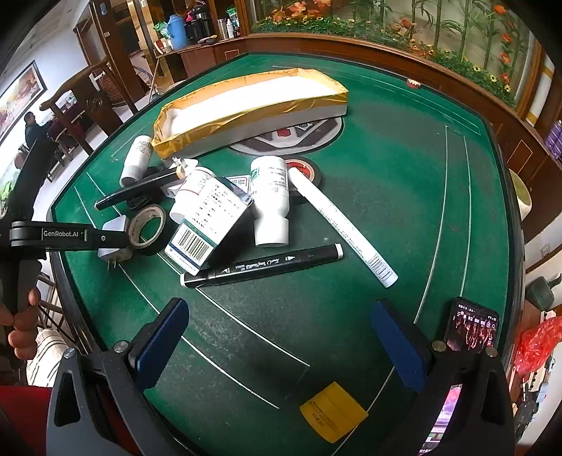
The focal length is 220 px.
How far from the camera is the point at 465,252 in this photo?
0.564 ft

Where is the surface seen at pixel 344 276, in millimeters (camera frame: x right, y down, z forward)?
(55, 35, 178)

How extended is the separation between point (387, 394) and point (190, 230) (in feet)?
0.683

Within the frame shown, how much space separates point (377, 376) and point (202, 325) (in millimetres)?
153

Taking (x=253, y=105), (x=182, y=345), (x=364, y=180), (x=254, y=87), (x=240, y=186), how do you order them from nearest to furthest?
1. (x=182, y=345)
2. (x=240, y=186)
3. (x=364, y=180)
4. (x=253, y=105)
5. (x=254, y=87)

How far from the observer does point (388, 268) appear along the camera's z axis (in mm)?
165

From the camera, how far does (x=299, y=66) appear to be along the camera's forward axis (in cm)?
44.4

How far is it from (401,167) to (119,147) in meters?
0.522

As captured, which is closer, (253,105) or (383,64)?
(253,105)

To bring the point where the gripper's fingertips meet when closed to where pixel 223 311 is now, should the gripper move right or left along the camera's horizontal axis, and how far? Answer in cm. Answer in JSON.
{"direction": "left", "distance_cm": 5.0}

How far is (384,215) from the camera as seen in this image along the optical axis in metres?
0.203

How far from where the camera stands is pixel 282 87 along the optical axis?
0.340 meters

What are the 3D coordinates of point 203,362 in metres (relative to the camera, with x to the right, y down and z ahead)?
(-0.065, 0.107, 0.151)

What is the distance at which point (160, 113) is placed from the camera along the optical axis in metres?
0.305

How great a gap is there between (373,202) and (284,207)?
3.90 inches

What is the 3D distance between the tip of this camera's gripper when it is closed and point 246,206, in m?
0.067

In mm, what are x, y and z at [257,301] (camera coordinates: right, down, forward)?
(-19, 56, 174)

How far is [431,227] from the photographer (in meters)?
0.191

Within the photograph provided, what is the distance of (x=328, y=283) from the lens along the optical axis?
0.177m

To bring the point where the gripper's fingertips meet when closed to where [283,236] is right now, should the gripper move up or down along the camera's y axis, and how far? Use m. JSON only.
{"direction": "up", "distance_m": 0.035}

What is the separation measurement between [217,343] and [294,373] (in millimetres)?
67

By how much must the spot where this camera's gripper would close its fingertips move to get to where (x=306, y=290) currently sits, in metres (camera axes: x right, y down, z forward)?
(0.020, 0.010, 0.046)

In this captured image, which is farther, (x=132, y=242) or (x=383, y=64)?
(x=383, y=64)

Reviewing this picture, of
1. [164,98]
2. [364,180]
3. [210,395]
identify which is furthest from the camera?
[164,98]

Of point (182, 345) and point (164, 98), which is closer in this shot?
point (182, 345)

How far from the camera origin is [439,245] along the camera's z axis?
181mm
